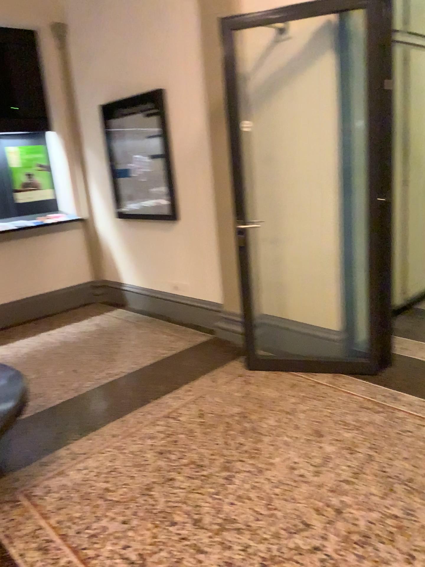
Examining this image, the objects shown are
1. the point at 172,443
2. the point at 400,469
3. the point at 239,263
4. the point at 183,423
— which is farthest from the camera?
the point at 239,263

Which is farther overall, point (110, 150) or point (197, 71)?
point (110, 150)

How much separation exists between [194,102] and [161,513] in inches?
117

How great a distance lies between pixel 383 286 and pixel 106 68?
326 centimetres

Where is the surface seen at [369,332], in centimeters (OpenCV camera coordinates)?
(104, 36, 310)

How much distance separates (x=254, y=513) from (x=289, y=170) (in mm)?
2193

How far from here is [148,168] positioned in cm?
434

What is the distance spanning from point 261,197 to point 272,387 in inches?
54.8

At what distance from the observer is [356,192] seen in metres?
2.93

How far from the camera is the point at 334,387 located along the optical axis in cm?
297

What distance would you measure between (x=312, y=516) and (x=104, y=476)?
1017 millimetres

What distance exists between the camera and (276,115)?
3.25 m

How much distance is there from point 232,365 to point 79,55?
3565 mm

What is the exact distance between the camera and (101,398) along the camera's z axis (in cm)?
310

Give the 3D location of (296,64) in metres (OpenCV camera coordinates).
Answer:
(0.55, -1.38, 3.04)

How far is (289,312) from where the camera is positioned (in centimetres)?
358

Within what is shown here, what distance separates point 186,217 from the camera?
416 cm

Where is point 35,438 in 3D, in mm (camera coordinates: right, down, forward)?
(-1015, 929, 2713)

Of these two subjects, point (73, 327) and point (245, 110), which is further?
point (73, 327)

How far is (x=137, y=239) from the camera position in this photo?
478cm

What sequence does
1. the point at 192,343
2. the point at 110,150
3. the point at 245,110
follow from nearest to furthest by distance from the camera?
the point at 245,110 → the point at 192,343 → the point at 110,150

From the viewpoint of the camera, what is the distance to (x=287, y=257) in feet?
11.4
